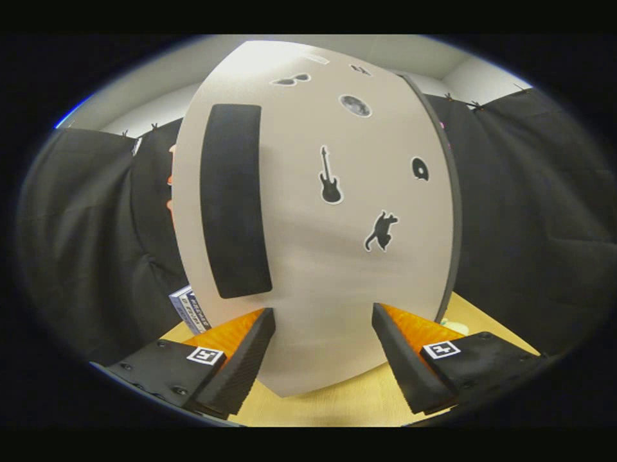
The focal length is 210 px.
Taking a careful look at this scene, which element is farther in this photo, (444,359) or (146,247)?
(146,247)

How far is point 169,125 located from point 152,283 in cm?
106.4

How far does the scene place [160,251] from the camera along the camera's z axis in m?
0.941

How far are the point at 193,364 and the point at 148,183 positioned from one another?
4.199ft

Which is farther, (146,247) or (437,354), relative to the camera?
(146,247)

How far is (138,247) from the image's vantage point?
89.2cm

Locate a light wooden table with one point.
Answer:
[340,404]

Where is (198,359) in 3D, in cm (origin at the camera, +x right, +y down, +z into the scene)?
(-4.8, 6.2, 6.4)

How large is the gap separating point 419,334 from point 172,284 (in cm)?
121.9

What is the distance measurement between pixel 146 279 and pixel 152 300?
136mm

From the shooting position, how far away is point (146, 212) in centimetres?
91.9

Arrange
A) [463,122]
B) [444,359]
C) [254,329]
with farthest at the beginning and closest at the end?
[463,122], [254,329], [444,359]

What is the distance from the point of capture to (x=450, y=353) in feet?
0.195

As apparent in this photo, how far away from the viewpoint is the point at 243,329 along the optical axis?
0.113m

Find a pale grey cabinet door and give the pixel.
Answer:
[315,269]

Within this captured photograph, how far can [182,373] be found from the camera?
5.1 centimetres

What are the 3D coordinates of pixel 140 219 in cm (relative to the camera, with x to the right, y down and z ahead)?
(-95.8, -8.6, 91.2)

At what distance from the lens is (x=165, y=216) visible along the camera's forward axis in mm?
933

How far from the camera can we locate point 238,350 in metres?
0.083
